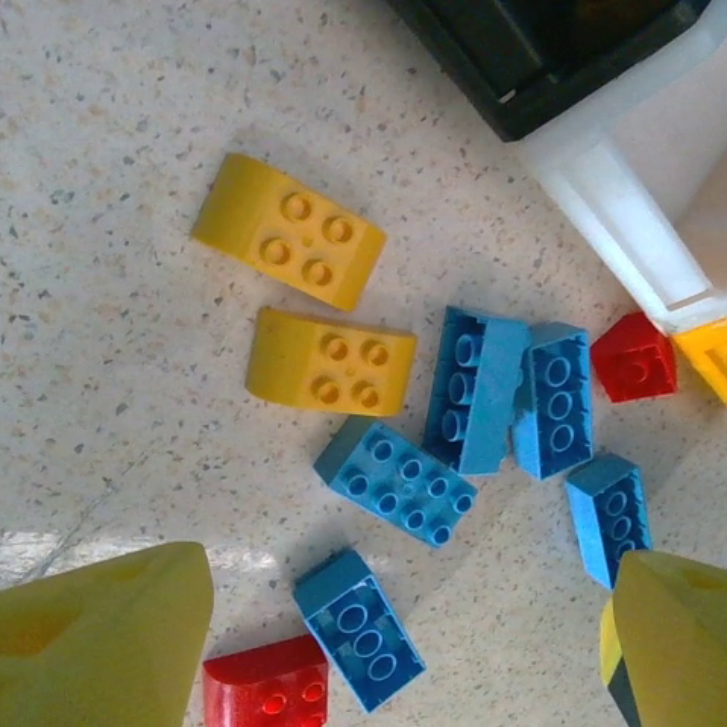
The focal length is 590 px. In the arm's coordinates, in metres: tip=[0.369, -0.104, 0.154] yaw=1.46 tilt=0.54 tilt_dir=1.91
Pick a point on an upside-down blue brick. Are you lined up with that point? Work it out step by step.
Upside-down blue brick: pixel (360, 627)
Going straight down, the gripper lands at: (228, 372)
Gap right in the picture ≈ 0.041 m
Gap up in the picture ≈ -0.110 m
Picture right, in the arm's axes = (cos(yaw), sin(yaw)) = (cos(1.46), sin(1.46)) = (0.111, 0.994)
Picture up, in the arm's axes = (-sin(yaw), cos(yaw)) = (-0.994, 0.111)
Move = gap right × picture right + gap up × picture up = 0.041 × (0.111, 0.994) + (-0.110) × (-0.994, 0.111) = (0.114, 0.029) m
Goal = tip + move = (0.369, -0.104) + (0.114, 0.029) = (0.483, -0.075) m
Length of the move = √(0.114² + 0.029²) = 0.118 m
Lined up (within 0.02 m)? 0.118 ≥ 0.02, so no
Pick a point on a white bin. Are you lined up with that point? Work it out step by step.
White bin: pixel (723, 167)
Going straight down, the gripper lands at: (228, 372)
Gap right in the picture ≈ 0.250 m
Gap up in the picture ≈ 0.079 m
Picture right, in the arm's axes = (cos(yaw), sin(yaw)) = (cos(1.46), sin(1.46)) = (0.111, 0.994)
Picture up, in the arm's axes = (-sin(yaw), cos(yaw)) = (-0.994, 0.111)
Move = gap right × picture right + gap up × picture up = 0.250 × (0.111, 0.994) + 0.079 × (-0.994, 0.111) = (-0.051, 0.257) m
Goal = tip + move = (0.369, -0.104) + (-0.051, 0.257) = (0.318, 0.153) m
Length of the move = √((-0.051)² + 0.257²) = 0.262 m
Lined up (within 0.02 m)? 0.262 ≥ 0.02, so no
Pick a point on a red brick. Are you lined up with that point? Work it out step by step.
Red brick: pixel (269, 689)
Going straight down, the gripper lands at: (228, 372)
Gap right in the picture ≈ 0.003 m
Gap up in the picture ≈ -0.126 m
Picture right, in the arm's axes = (cos(yaw), sin(yaw)) = (cos(1.46), sin(1.46)) = (0.111, 0.994)
Picture up, in the arm's axes = (-sin(yaw), cos(yaw)) = (-0.994, 0.111)
Move = gap right × picture right + gap up × picture up = 0.003 × (0.111, 0.994) + (-0.126) × (-0.994, 0.111) = (0.126, -0.011) m
Goal = tip + move = (0.369, -0.104) + (0.126, -0.011) = (0.495, -0.115) m
Length of the move = √(0.126² + (-0.011)²) = 0.126 m
Lined up (within 0.02 m)? 0.126 ≥ 0.02, so no
